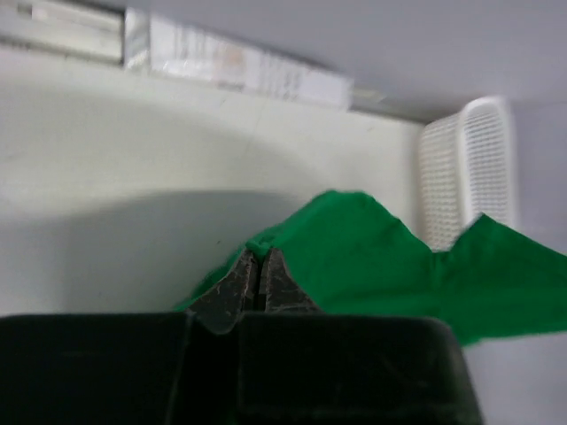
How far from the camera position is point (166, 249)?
1.117ft

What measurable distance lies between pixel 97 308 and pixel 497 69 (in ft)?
1.98

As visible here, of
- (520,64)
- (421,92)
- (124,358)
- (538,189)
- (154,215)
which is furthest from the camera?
(538,189)

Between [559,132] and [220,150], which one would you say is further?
[559,132]

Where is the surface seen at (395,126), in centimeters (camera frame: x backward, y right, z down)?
(-57.2, 19.6, -14.8)

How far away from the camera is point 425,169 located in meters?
0.60

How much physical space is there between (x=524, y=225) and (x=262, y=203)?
1.993ft

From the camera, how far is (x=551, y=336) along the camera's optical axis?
2.253 ft

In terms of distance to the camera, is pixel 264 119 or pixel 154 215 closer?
pixel 154 215

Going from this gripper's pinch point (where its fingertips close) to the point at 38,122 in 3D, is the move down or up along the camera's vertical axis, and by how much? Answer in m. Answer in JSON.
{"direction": "up", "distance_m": 0.090}

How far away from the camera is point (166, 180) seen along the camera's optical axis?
33.8cm

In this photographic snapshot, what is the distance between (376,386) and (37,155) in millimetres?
318

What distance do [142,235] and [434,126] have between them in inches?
19.30

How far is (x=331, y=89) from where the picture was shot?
0.48 metres

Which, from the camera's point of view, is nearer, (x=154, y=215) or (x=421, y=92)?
(x=154, y=215)

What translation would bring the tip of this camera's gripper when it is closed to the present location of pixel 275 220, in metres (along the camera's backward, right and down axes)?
(-0.274, 0.003, -0.011)

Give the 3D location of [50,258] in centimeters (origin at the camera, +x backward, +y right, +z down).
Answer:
(-28.0, -18.4, 3.5)

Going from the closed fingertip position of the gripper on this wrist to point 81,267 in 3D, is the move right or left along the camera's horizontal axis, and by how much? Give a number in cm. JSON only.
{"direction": "left", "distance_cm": 16.2}

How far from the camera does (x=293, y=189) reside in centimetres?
43.9

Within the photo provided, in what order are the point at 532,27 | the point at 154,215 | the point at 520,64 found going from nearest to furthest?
the point at 154,215 < the point at 532,27 < the point at 520,64

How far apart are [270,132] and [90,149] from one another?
19.8 centimetres

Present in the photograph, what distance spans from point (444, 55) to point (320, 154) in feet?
0.68

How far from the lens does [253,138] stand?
0.40m

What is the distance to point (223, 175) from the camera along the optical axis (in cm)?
37.7

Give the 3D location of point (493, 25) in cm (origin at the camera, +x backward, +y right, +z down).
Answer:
(-37.3, 23.5, -20.7)

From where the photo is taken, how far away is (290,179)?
0.43 m

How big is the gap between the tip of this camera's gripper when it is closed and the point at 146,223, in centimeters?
21.3
